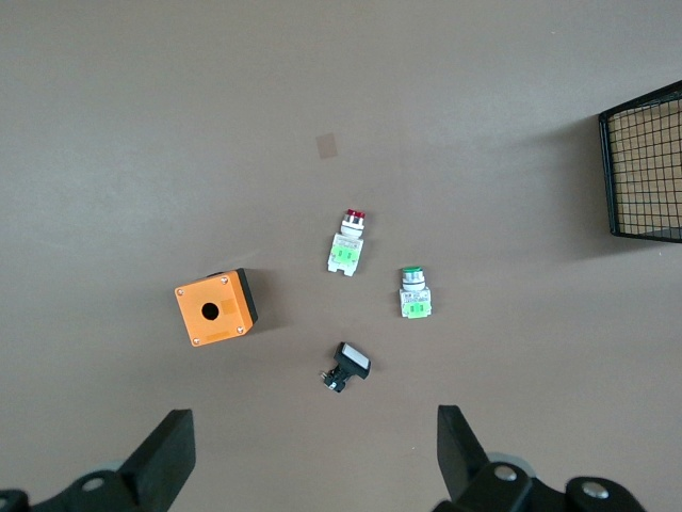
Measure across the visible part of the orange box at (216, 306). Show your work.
Physical span: about 7.8 cm
Opposite edges: (208, 277), (226, 338)
Span in pixels = sqrt((226 - 208)^2 + (338 - 277)^2) = 64 px
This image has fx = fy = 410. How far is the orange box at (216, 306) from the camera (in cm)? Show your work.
Distance from the camera = focal length * physical span / span in pixels = 410 * 7.8 / 64 = 50.0 cm
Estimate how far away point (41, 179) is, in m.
0.553
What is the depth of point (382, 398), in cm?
57.6
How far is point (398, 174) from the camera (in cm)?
53.2
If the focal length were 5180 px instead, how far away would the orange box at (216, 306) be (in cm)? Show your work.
Distance from the camera = focal length * physical span / span in pixels = 5180 * 7.8 / 64 = 631.3 cm
